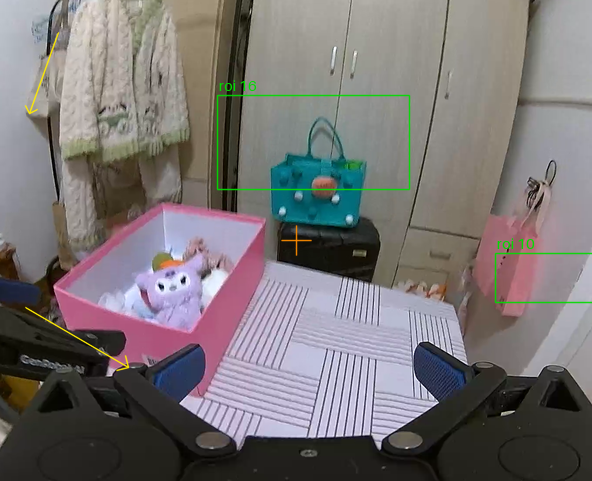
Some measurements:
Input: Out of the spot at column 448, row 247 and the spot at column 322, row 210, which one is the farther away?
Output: spot at column 448, row 247
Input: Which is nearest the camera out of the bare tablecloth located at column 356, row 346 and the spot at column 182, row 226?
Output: bare tablecloth located at column 356, row 346
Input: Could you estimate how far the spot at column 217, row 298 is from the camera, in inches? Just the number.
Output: 13.4
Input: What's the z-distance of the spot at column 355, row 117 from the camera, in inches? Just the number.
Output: 42.8
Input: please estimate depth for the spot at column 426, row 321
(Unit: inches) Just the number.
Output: 19.6
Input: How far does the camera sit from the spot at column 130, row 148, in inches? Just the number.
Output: 38.0
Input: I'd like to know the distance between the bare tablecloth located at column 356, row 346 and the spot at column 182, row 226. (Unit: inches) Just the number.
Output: 14.0
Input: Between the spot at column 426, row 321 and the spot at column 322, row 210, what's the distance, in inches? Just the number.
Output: 24.3
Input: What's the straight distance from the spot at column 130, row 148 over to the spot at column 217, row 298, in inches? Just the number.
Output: 34.1
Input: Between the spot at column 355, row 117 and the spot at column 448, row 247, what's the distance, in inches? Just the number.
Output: 25.5
